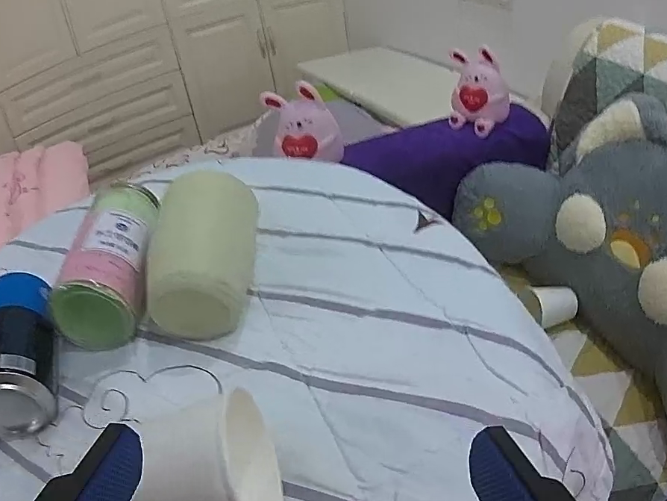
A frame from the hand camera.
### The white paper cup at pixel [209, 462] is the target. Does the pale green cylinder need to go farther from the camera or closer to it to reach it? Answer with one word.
closer

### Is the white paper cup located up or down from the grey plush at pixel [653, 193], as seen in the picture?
down

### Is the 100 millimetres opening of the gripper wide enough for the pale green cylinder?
yes

